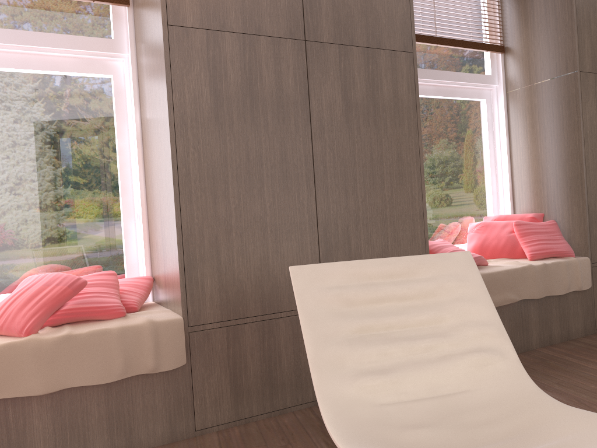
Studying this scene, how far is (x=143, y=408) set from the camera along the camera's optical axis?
216 centimetres

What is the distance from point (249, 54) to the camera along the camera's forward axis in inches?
95.3

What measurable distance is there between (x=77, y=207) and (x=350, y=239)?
1.44 meters

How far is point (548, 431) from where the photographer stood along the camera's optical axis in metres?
1.37

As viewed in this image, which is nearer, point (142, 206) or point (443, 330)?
point (443, 330)

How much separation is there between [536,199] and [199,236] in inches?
108

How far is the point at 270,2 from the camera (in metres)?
2.48

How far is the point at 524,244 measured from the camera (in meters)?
3.57

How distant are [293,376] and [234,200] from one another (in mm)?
892

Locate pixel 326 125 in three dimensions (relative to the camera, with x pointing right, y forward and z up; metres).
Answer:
(0.14, 2.60, 0.49)

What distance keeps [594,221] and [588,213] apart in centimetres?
9

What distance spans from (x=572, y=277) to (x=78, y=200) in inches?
122

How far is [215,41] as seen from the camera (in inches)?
92.3

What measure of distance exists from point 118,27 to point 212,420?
2.06 meters

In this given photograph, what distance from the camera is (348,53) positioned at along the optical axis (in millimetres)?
2675

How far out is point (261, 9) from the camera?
8.05ft

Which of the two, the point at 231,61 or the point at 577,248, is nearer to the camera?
the point at 231,61

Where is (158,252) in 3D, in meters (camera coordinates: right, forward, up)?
(-0.70, 2.58, -0.14)

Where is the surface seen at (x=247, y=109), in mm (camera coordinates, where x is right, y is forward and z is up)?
(-238, 2409, 534)

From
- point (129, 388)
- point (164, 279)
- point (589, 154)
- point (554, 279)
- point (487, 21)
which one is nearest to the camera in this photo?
point (129, 388)

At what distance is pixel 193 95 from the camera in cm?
229

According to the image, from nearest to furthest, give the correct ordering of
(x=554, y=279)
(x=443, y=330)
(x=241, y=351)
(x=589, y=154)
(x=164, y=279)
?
(x=443, y=330), (x=241, y=351), (x=164, y=279), (x=554, y=279), (x=589, y=154)

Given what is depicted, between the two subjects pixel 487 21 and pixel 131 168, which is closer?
pixel 131 168
